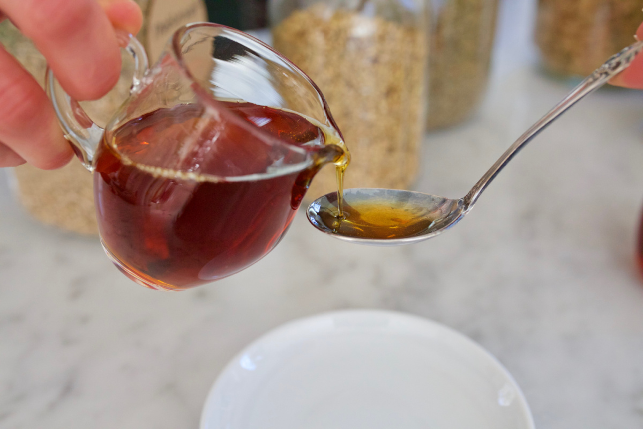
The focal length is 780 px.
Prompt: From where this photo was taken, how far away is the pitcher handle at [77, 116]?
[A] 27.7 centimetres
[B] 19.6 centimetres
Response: A

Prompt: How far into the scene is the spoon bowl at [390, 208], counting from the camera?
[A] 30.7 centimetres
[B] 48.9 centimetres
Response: A

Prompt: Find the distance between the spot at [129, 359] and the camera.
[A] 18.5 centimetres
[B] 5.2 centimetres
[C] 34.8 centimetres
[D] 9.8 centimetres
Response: C

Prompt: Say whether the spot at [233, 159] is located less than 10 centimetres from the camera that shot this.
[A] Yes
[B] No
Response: B

